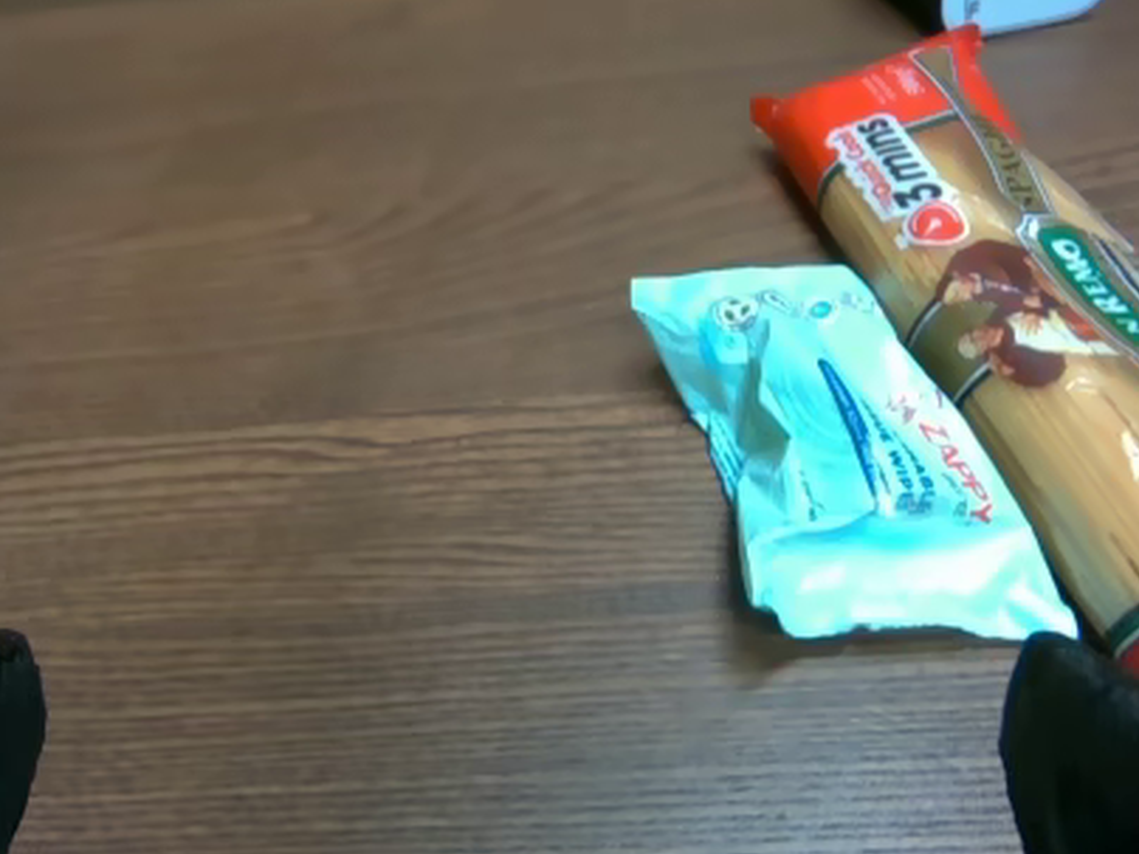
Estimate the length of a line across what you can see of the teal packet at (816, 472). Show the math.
Real span ~ 6.6 cm
Edge pixels: (733, 505), (958, 417)
Apparent span = sqrt((958 - 733)**2 + (505 - 417)**2) = 242 px
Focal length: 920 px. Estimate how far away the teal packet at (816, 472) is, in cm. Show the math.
Distance = focal length * real span / apparent span = 920 * 6.6 / 242 = 25.1 cm
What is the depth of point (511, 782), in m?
0.223
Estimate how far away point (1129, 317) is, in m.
0.263
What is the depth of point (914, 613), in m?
0.228
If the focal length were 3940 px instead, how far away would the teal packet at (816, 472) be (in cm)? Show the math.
Distance = focal length * real span / apparent span = 3940 * 6.6 / 242 = 107.5 cm
